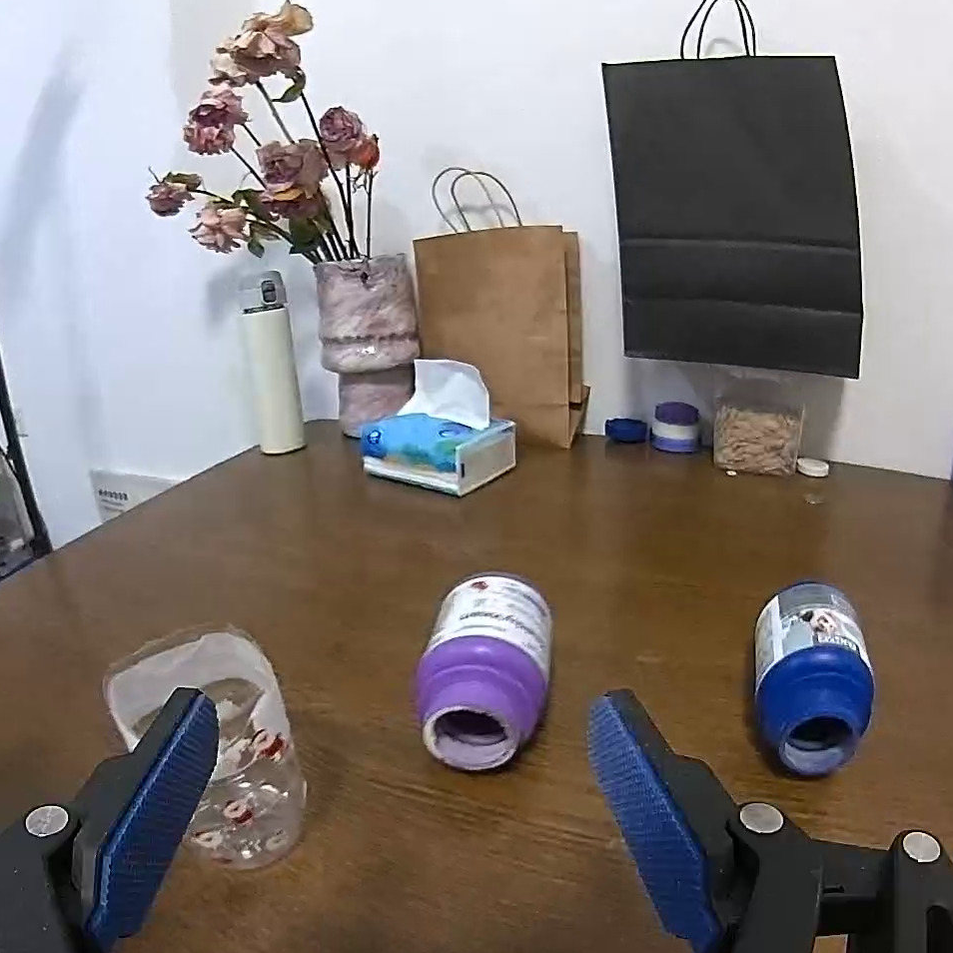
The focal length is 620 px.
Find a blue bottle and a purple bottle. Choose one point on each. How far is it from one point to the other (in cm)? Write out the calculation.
Blue bottle: at (813, 677), depth ≈ 22.7 cm
Purple bottle: at (488, 672), depth ≈ 26.4 cm
Offset across the image ≈ 14.8 cm
Depth offset = 26.4 - 22.7 = 3.7 cm
Total distance = sqrt(offset across the image^2 + depth offset^2) = sqrt(14.8^2 + 3.7^2) = 15.3 cm
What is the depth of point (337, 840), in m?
0.252
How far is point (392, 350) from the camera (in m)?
0.764
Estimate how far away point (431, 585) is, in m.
0.453
